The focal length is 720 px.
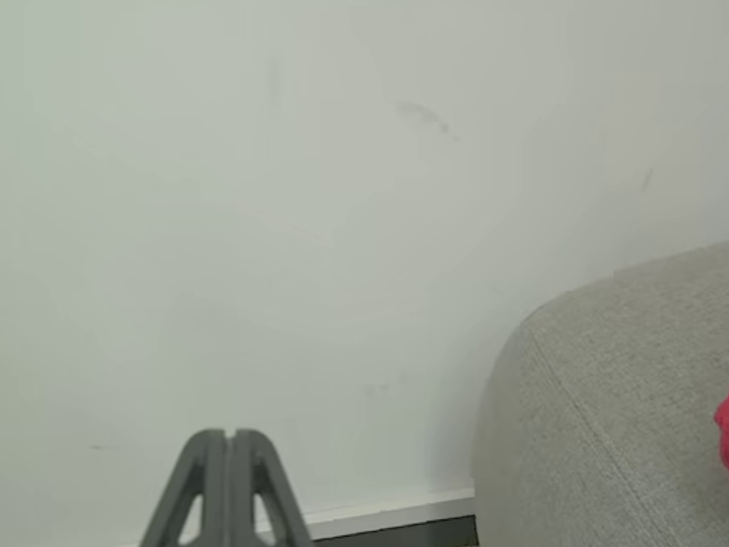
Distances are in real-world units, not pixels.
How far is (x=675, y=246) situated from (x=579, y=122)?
139 mm

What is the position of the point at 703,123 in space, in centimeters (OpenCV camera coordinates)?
(25.1, -10.8, 61.1)

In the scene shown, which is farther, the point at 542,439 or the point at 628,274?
the point at 628,274

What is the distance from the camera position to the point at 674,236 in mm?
642

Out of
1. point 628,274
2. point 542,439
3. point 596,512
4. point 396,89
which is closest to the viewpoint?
point 596,512

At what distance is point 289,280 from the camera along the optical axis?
61.9cm

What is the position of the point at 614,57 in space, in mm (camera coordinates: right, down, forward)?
(176, -152, 585)

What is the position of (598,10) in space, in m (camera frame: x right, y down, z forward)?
(0.160, -0.181, 0.572)

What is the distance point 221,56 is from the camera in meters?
0.550

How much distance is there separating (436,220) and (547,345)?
0.189 m

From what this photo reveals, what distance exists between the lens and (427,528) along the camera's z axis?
0.730 metres

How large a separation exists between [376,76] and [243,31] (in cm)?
10.3

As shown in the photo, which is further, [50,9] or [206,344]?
[206,344]

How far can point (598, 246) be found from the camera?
2.096 feet

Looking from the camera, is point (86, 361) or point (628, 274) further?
point (86, 361)

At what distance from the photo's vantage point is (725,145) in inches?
24.35

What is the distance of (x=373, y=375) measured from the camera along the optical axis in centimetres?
66.3

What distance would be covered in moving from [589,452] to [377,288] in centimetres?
29.3

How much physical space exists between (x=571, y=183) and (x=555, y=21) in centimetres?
12.0

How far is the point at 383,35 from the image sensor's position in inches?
22.07

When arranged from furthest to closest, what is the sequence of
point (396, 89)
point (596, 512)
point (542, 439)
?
1. point (396, 89)
2. point (542, 439)
3. point (596, 512)

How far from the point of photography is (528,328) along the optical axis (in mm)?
496

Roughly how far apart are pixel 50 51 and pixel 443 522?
56.5cm
